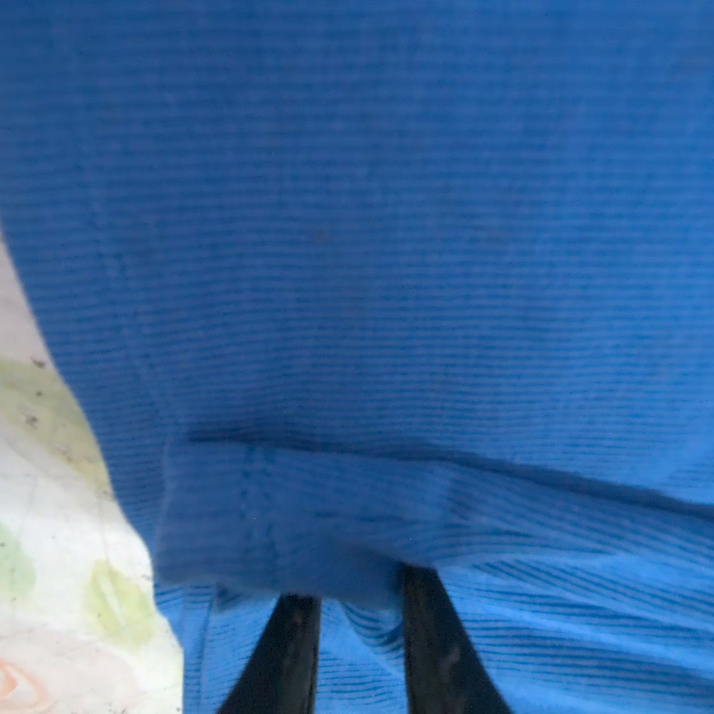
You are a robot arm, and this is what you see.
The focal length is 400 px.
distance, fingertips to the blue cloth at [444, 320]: 63 mm.
